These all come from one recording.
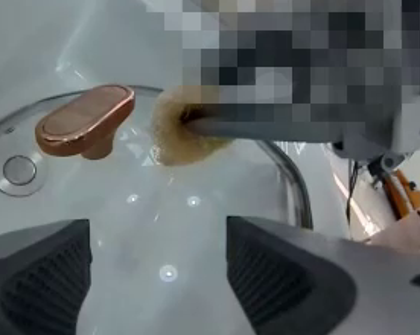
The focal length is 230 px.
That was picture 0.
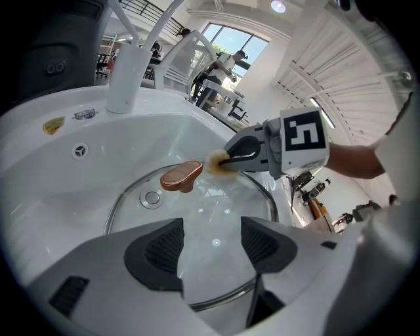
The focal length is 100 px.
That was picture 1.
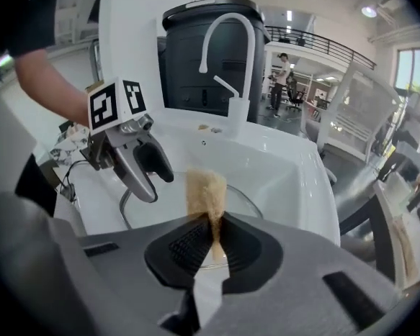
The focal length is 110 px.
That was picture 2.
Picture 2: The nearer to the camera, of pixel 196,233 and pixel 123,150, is pixel 196,233.
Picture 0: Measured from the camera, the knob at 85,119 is 11 centimeters away.
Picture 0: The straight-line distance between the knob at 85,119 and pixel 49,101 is 19 centimeters.
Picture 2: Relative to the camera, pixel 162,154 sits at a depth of 22 centimeters.
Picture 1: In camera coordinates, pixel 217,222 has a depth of 26 centimeters.
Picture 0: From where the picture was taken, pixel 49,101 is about 24 centimeters away.
